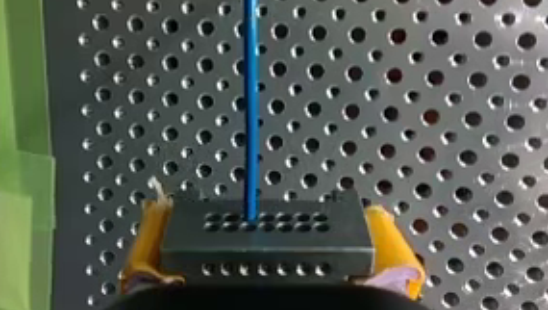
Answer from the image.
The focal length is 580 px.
(1) how far the spot at (83, 76) from the spot at (454, 33)
[A] 8.0 inches [B] 18.9 inches [C] 12.3 inches
Solution: A
(2) how far the spot at (523, 133) from the spot at (212, 2)
[A] 23.3 inches [B] 6.8 inches [C] 12.6 inches [D] 43.0 inches
Solution: B
(3) how far the spot at (164, 193) from the spot at (64, 62)
[A] 3.7 inches [B] 1.7 inches [C] 2.5 inches [D] 5.4 inches
Solution: A
(4) How far from the camera would you say the spot at (454, 33) is?
[A] 11.3 inches [B] 3.1 inches [C] 4.8 inches [D] 7.4 inches
Solution: A
(5) From where this photo was taken, how far away is the spot at (164, 193)?
[A] 13.1 inches [B] 8.5 inches
Solution: A
(6) What's the depth to the spot at (64, 62)?
[A] 27.6 inches [B] 12.8 inches
Solution: B
